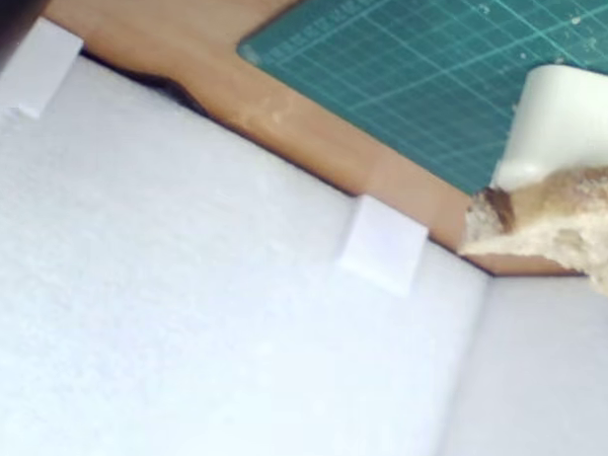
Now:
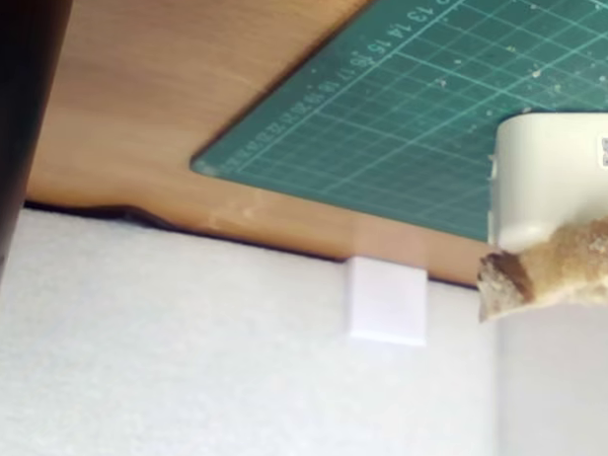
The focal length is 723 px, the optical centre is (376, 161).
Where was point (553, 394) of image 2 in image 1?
[515, 375]
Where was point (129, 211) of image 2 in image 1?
[171, 85]
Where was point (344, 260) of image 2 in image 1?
[355, 195]
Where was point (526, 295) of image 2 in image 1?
[506, 226]
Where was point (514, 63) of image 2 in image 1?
[557, 3]
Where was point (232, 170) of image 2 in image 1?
[273, 62]
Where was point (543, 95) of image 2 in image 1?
[578, 47]
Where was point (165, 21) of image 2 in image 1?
out of view
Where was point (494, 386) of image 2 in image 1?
[462, 356]
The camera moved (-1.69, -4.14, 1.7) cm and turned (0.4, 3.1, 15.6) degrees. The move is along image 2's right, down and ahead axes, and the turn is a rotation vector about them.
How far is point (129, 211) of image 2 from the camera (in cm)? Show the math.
In image 1: (171, 85)
Lens distortion: small
With the camera's turn undone = (171, 85) rotated by (-0.4, -3.1, -15.6) degrees = (116, 153)
Disparity in y = 153 - 211 = -58 px
Pixels from centre = 153 - 161 = -8 px
Depth = (focal length × move down - pixels from centre × move ahead) / disparity = (723 × (-4.14) - (-8) × 1.7) / (-58) = (-2993.22 - (-13.6)) / (-58) = -2979.62 / (-58) = 51.4 cm
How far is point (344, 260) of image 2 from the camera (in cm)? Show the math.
In image 1: (355, 195)
Lens distortion: small
With the camera's turn undone = (355, 195) rotated by (-0.4, -3.1, -15.6) degrees = (327, 210)
Disparity in y = 210 - 260 = -50 px
Pixels from centre = 210 - 161 = 49 px
Depth = (focal length × move down - pixels from centre × move ahead) / disparity = (723 × (-4.14) - 49 × 1.7) / (-50) = (-2993.22 - 83.3) / (-50) = -3076.52 / (-50) = 61.5 cm
